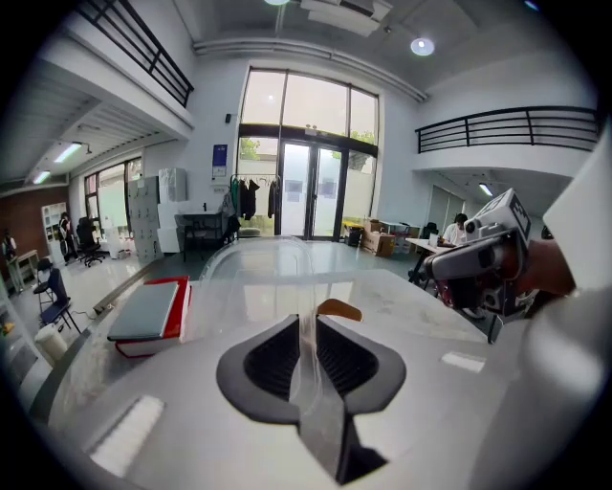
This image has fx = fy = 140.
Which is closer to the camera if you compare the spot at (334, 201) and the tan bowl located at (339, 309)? the tan bowl located at (339, 309)
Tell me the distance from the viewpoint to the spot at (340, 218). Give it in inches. 146.4 in
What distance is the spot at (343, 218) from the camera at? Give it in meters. 3.758 m
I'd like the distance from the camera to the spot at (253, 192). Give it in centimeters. 274.7 cm
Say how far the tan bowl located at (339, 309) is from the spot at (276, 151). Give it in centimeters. 346.6 cm
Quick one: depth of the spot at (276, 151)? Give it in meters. 2.891 m
